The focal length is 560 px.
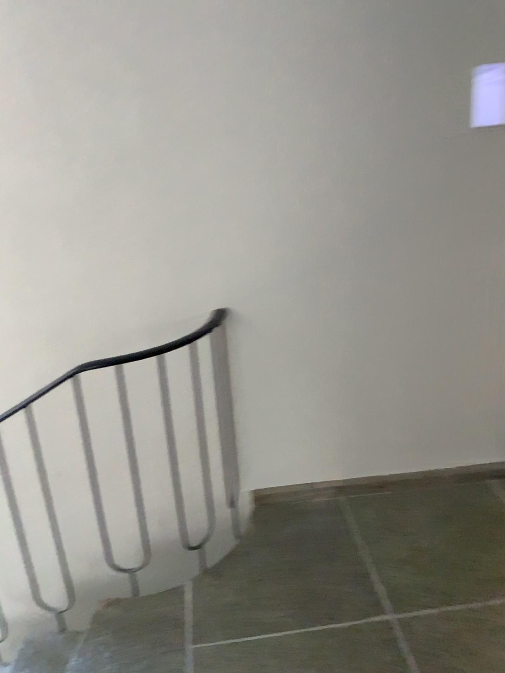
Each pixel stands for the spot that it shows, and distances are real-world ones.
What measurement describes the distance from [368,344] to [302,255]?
471 mm

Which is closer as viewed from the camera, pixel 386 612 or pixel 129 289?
pixel 386 612

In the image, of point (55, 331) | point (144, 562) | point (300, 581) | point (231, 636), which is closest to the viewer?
point (231, 636)

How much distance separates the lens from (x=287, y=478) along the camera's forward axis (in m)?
2.48

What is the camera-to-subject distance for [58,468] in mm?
2346

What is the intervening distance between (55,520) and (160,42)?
1927 millimetres

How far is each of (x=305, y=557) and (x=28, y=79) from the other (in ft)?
6.46

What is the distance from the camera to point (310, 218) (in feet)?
6.88

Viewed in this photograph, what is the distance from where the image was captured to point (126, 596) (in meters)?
2.24

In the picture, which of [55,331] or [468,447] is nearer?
[55,331]

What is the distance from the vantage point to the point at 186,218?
2059 millimetres

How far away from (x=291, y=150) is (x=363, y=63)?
1.24 ft

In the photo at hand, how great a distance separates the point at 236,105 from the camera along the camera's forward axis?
1942mm

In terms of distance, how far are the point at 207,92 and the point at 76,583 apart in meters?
2.05

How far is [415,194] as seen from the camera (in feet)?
6.92

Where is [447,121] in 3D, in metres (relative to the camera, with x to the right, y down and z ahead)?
(0.71, -0.75, 2.02)

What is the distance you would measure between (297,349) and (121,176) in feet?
3.10

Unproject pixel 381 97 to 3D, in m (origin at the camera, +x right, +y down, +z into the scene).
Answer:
(0.46, -0.82, 1.98)

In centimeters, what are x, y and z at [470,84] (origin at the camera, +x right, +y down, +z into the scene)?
(79, -88, 200)

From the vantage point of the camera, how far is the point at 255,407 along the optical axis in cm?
234

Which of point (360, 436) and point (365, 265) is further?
point (360, 436)

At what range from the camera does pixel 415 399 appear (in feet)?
7.82

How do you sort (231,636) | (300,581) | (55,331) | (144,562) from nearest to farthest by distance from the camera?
(231,636), (300,581), (55,331), (144,562)
